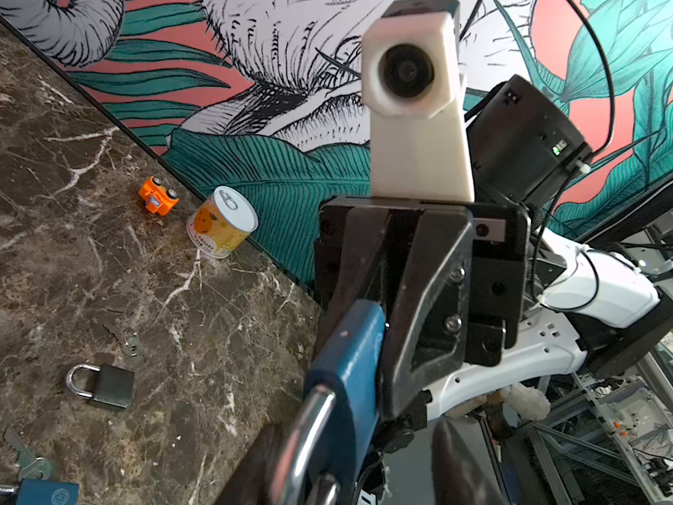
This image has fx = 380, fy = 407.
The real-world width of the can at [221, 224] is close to 0.09 m.
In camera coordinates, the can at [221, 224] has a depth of 0.50 m.
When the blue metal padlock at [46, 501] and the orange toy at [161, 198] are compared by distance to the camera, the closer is the blue metal padlock.
